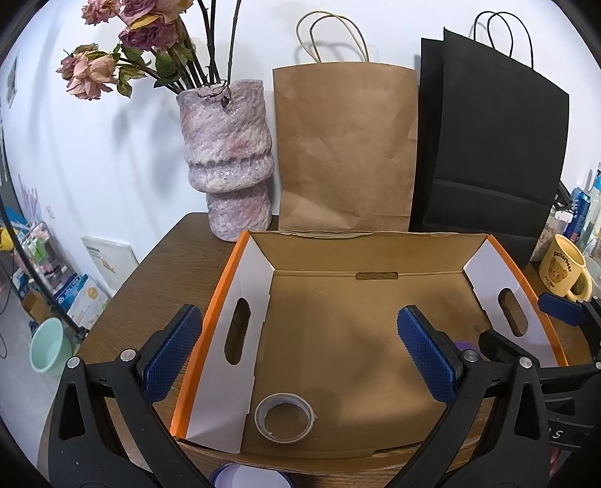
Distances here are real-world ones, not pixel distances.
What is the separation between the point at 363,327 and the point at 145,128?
0.540m

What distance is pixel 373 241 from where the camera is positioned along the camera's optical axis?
0.257 metres

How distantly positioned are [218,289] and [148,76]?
460 millimetres

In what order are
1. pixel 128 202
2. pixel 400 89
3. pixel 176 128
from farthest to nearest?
pixel 128 202 → pixel 176 128 → pixel 400 89

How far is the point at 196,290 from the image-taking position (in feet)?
0.904

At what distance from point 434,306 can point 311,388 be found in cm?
17.3

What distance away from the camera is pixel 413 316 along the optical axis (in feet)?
0.298

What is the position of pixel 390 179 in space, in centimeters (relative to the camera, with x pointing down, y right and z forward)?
(-8.0, 12.3, 29.0)

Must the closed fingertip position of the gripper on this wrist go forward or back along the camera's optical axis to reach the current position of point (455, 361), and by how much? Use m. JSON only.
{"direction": "back", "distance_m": 0.073}

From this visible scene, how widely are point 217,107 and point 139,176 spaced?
0.367m

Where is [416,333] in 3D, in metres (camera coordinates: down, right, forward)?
(0.041, 0.050, 0.083)

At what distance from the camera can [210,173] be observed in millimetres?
277

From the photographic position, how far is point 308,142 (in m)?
0.302

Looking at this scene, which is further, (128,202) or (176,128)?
(128,202)

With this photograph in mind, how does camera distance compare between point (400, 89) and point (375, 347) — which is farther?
point (400, 89)

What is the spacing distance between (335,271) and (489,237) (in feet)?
0.725

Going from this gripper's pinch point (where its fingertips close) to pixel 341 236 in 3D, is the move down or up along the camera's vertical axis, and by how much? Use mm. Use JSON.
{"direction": "up", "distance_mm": 37}

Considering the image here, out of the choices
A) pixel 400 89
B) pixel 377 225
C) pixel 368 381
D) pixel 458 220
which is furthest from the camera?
pixel 377 225

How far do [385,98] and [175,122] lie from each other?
37.6 cm

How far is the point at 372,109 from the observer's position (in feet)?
0.829

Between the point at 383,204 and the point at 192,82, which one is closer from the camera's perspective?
the point at 192,82

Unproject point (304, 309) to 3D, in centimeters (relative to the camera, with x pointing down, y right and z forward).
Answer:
(7.9, 0.6, 24.8)

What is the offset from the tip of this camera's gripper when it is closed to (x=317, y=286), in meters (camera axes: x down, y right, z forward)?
(0.024, 0.022, 0.146)

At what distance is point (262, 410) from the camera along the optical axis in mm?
145

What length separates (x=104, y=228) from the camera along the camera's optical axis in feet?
1.968

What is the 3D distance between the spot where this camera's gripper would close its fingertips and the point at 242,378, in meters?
0.103

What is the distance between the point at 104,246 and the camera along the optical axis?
25.58 inches
